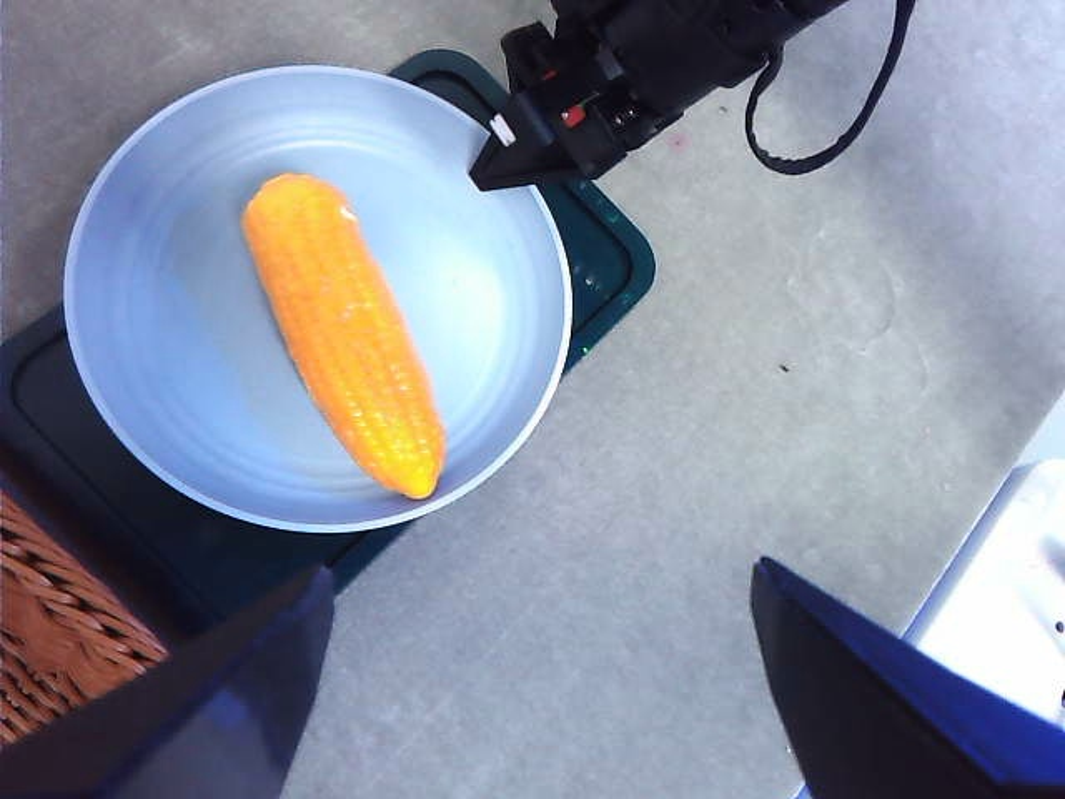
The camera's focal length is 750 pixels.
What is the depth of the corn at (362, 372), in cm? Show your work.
True size ≈ 14.1 cm
Endpoints: (277, 176), (417, 499)
Apparent size = √((417 - 277)² + (499 - 176)²) = 352 px
Depth = focal length · true size / apparent size = 750 · 14.1 / 352 = 30.0 cm
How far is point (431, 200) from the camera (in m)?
0.360
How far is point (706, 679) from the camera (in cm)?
34.1
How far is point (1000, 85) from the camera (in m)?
0.476
